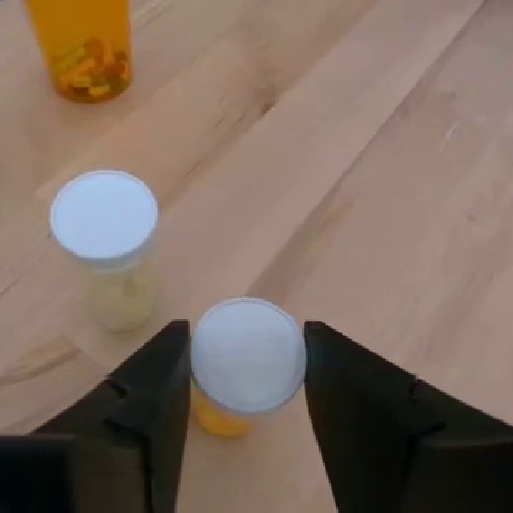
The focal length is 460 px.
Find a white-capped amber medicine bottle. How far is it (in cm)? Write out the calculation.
Location: (83, 29)
Opposite edges: (42, 51), (130, 51)
Size in the image = 130 - 42 = 88 px
Actual size ≈ 3.7 cm
Depth = focal length × actual size / size in the image = 460 × 3.7 / 88 = 19.3 cm
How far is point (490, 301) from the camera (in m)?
0.178
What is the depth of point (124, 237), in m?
0.110
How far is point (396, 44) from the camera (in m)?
0.242
